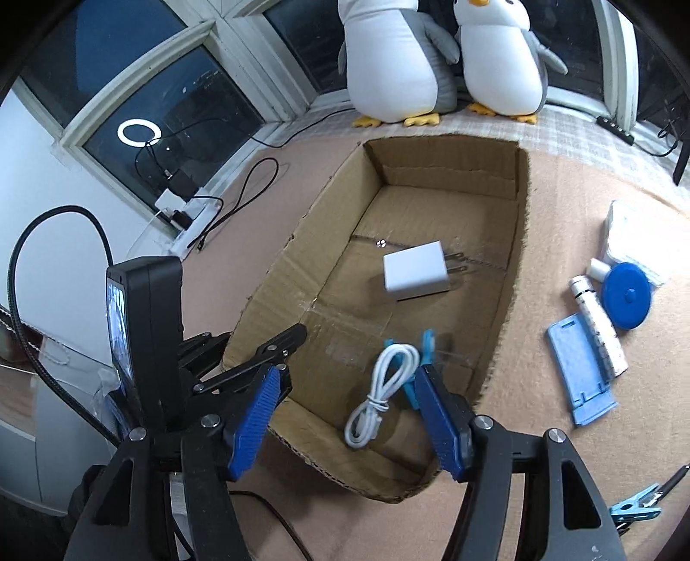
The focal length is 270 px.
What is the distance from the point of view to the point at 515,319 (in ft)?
0.550

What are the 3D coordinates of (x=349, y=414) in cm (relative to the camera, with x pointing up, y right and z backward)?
(-8.5, 0.2, -18.6)

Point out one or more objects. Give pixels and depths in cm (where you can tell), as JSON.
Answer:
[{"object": "white pack", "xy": [629, 233]}, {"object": "open cardboard box", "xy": [511, 268]}, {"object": "round blue tape measure", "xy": [625, 296]}, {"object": "white charger", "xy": [416, 271], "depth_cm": 19.2}, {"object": "coiled white cable", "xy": [380, 396]}, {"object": "light-blue stand", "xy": [581, 370]}]

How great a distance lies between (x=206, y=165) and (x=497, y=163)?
58.8 centimetres

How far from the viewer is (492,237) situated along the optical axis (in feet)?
0.644

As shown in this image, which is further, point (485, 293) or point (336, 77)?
point (336, 77)

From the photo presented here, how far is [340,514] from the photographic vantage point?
0.504ft

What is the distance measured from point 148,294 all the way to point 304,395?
15.3 cm

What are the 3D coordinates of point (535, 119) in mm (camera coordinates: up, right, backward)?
(255, 268, -239)

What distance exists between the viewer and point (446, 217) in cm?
22.5

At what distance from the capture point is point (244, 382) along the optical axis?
154 mm

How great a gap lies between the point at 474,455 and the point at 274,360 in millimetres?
145

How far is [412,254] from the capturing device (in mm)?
200

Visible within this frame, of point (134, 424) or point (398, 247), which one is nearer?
point (134, 424)

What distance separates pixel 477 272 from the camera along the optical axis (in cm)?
19.1

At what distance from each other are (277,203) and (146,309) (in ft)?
1.049

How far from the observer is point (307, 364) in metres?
0.221

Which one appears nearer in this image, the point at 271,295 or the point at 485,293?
the point at 485,293
